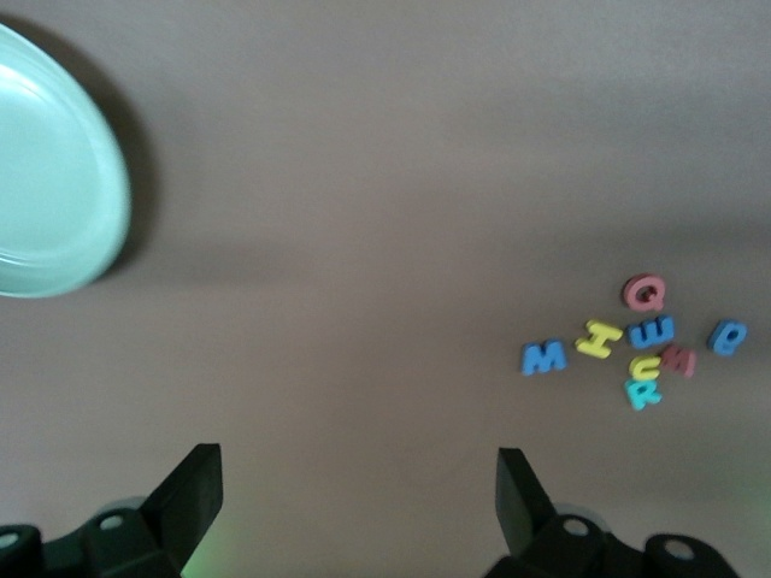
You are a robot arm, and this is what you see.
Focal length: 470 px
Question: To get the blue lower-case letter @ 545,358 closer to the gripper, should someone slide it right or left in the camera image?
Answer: left

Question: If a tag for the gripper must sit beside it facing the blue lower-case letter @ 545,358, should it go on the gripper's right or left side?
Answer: right

